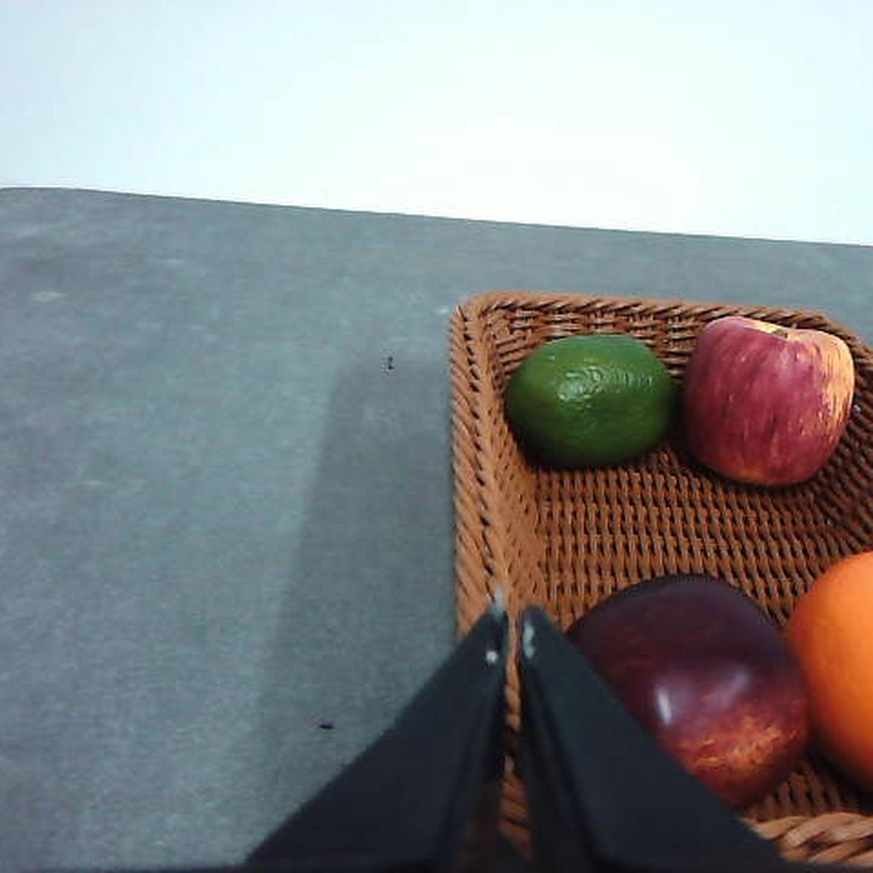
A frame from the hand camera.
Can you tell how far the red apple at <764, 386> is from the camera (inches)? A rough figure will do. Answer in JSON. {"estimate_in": 13}
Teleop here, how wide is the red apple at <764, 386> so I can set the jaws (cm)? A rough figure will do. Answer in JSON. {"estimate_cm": 7}
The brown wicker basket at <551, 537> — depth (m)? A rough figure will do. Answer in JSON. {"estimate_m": 0.33}
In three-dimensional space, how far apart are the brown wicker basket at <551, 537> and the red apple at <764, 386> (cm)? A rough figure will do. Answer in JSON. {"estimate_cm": 11}
